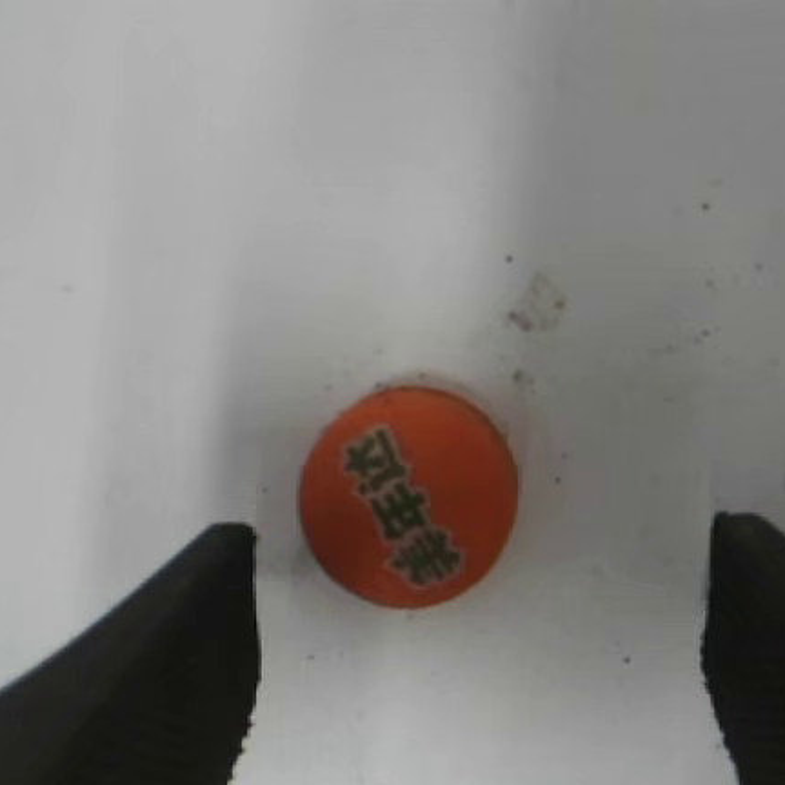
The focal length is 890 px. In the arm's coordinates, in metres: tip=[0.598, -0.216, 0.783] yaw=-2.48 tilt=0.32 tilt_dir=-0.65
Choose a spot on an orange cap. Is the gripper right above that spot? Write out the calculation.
Orange cap: at (407, 495)
Spot straight below the gripper: (484, 590)
Offset right in the image ≈ -0.010 m
Offset up in the image ≈ 0.015 m
Image right, in the arm's axes = (cos(yaw), sin(yaw)) = (cos(-2.48), sin(-2.48)) = (-0.789, -0.614)
Image up, in the arm's axes = (-sin(yaw), cos(yaw)) = (0.614, -0.789)
Move = offset right × image right + offset up × image up = -0.010 × (-0.789, -0.614) + 0.015 × (0.614, -0.789) = (0.017, -0.006) m
New position = tip + move = (0.598, -0.216) + (0.017, -0.006) = (0.615, -0.222) m
Length of the move = √(0.017² + (-0.006)²) = 0.018 m
Lined up (within 0.02 m)? 0.018 < 0.02, so yes
